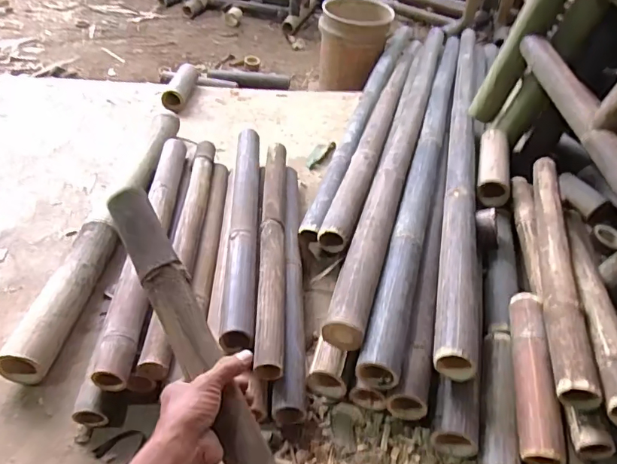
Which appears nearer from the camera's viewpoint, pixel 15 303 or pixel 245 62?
pixel 15 303

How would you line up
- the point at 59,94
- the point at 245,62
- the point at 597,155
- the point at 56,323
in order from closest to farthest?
the point at 56,323, the point at 597,155, the point at 59,94, the point at 245,62

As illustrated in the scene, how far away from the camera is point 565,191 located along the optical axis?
1.18 m

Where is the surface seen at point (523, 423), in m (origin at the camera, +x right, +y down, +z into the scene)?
(0.303, 0.270, 0.677)

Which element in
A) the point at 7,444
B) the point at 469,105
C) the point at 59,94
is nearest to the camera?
the point at 7,444

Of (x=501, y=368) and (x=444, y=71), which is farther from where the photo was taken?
(x=444, y=71)

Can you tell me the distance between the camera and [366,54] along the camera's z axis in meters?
1.95

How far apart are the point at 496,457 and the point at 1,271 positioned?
3.139 feet

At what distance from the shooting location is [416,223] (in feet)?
3.02

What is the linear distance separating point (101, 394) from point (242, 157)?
0.61 meters

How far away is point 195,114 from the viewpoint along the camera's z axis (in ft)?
4.97

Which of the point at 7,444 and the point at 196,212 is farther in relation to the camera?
the point at 196,212

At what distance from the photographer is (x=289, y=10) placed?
2.65 m

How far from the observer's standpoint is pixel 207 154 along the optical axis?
3.829ft

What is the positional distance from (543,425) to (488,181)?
0.56m

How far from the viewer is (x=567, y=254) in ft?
2.77

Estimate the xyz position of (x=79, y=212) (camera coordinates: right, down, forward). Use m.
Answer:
(-0.535, -0.045, 1.120)

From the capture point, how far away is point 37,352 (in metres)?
0.75

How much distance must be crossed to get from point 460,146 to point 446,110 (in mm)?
235

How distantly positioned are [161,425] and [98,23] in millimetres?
2642

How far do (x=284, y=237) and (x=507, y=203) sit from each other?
521 millimetres

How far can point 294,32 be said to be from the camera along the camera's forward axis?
2.62 meters

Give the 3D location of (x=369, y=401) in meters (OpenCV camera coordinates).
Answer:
(0.098, 0.269, 0.764)
